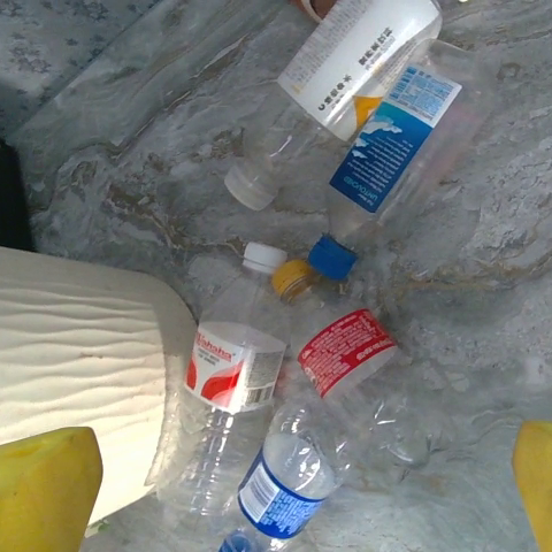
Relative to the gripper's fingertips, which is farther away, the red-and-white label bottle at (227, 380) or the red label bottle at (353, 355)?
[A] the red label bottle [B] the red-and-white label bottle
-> B
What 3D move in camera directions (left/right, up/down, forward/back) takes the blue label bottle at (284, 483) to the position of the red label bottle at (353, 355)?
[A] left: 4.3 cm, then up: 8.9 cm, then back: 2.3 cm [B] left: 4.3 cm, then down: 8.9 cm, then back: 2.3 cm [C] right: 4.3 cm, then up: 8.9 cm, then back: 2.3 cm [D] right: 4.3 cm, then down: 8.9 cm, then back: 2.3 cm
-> C
